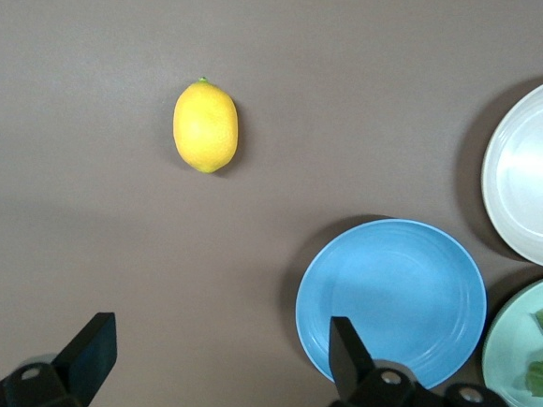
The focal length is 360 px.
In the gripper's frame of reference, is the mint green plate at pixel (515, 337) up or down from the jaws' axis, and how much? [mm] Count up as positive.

-111

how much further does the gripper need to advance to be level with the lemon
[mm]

171

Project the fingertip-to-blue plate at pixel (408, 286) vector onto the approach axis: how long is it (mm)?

225

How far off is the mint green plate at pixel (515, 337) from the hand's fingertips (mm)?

391

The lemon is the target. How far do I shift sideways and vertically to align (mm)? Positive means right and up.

[-27, +116]

